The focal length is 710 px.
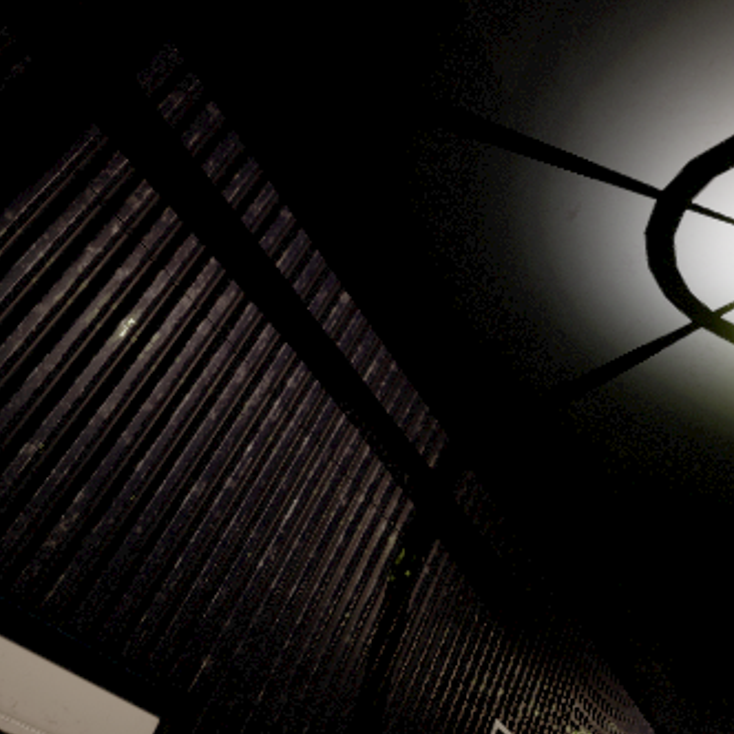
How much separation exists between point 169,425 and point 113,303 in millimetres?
637

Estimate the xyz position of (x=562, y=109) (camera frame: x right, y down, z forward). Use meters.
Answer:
(0.71, -0.94, 2.73)

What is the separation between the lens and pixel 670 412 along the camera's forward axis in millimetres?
3882

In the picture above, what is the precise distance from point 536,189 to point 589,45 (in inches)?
26.3

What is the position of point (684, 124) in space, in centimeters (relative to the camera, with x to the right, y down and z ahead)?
(108, -83, 259)

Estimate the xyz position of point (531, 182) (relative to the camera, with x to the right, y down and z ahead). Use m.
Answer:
(0.67, -0.76, 3.06)

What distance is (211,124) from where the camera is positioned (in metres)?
3.47

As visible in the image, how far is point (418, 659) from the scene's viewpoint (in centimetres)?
505

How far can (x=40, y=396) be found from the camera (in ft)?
9.29

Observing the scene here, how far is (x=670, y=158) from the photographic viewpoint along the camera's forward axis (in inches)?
107

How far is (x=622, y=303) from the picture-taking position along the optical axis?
3400 mm

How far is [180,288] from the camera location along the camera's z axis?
3355mm

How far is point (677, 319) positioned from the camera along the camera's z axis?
3.33 metres

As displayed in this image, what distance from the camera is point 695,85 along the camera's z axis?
2463 millimetres

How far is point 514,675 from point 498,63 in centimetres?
525
